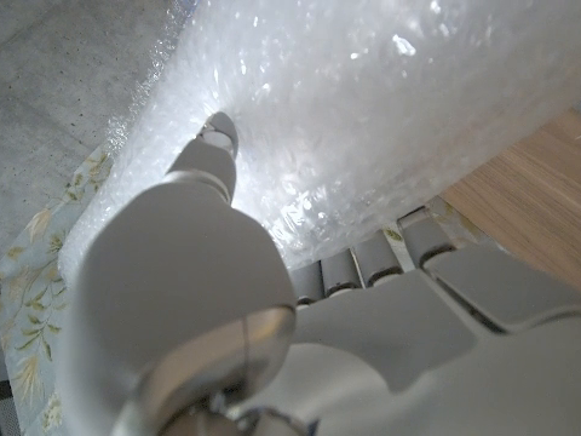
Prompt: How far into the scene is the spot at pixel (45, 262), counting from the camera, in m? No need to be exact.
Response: about 0.70 metres

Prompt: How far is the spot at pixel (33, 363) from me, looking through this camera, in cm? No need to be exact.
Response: about 58 centimetres

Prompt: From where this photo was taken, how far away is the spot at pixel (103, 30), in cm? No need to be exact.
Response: about 72 centimetres

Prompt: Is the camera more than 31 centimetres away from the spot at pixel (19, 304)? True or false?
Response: true

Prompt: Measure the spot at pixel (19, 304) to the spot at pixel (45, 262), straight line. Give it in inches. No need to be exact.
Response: about 4 inches

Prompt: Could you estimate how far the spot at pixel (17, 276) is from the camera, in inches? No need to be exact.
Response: about 28 inches

